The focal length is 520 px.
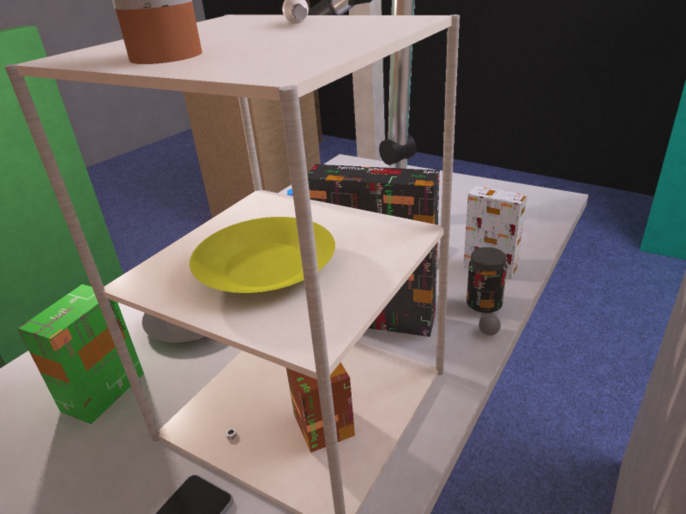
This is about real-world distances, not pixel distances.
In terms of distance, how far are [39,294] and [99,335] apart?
123.4cm

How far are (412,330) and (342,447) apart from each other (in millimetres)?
251

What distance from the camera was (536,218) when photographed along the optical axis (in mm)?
1164

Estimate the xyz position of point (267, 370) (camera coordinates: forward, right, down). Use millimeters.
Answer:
(802, -117, 175)

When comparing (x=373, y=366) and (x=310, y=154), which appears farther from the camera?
(x=310, y=154)

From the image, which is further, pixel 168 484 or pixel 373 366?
pixel 373 366

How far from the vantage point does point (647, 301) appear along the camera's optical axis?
2.233 meters

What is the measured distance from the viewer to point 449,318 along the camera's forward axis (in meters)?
0.891

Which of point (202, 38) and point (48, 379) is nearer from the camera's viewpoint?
point (202, 38)

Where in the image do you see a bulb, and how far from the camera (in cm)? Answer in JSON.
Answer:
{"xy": [295, 10], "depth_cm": 52.0}

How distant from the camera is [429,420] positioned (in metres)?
0.710

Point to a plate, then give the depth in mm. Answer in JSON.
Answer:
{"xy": [256, 255], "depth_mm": 616}

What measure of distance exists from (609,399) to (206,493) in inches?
63.22

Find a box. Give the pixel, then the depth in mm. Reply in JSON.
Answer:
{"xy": [79, 354], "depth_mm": 705}

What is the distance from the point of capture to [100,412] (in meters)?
0.757

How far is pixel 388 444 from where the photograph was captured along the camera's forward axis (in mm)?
671

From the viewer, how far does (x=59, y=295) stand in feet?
5.973

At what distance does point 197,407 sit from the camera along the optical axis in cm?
74.7

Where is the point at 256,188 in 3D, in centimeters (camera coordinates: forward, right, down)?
(78.3, -13.0, -10.3)

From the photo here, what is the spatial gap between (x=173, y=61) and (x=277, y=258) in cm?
25.5
